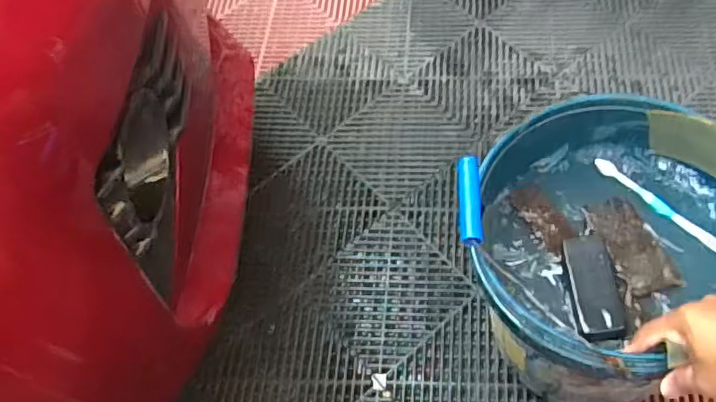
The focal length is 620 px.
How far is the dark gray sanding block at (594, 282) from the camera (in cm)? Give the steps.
Edges: (584, 235), (605, 340)
Actual span ≈ 11.0 cm
Apparent span = √((605 − 584)² + (340 − 235)²) = 107 px
Depth = focal length × actual span / apparent span = 620 × 11.0 / 107 = 63.7 cm
